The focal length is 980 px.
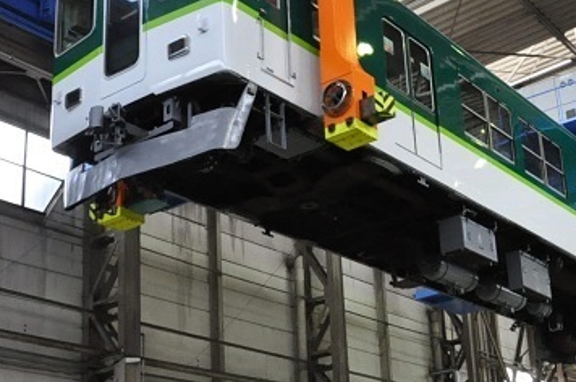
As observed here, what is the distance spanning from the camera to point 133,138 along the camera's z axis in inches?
325

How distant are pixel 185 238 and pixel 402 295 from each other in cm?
635

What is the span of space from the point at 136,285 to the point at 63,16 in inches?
268

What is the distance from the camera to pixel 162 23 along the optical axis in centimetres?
813

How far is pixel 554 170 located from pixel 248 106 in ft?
18.0

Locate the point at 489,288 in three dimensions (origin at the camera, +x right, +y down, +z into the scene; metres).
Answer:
(2.32, 1.12, 11.13)

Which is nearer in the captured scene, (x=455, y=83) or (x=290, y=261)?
(x=455, y=83)

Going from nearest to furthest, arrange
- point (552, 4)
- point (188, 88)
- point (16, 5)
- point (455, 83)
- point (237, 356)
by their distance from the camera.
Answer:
point (188, 88), point (455, 83), point (16, 5), point (237, 356), point (552, 4)

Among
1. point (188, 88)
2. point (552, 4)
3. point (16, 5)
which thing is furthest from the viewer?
point (552, 4)

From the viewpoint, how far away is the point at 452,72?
33.7ft

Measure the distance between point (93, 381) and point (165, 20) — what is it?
8.60 m

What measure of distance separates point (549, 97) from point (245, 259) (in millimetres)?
6315

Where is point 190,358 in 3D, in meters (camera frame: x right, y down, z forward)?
(-1.63, 2.83, 16.77)

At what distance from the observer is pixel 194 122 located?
311 inches

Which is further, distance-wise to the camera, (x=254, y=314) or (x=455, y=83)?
(x=254, y=314)

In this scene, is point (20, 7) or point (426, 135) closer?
point (426, 135)

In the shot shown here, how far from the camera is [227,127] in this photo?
767 centimetres

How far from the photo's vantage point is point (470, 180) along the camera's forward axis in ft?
32.3

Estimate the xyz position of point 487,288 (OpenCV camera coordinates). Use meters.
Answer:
(2.30, 1.12, 11.14)

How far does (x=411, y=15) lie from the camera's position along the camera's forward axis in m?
9.94

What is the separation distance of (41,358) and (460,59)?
7868mm

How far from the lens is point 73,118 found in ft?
28.4

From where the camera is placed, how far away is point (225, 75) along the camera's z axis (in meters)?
7.76
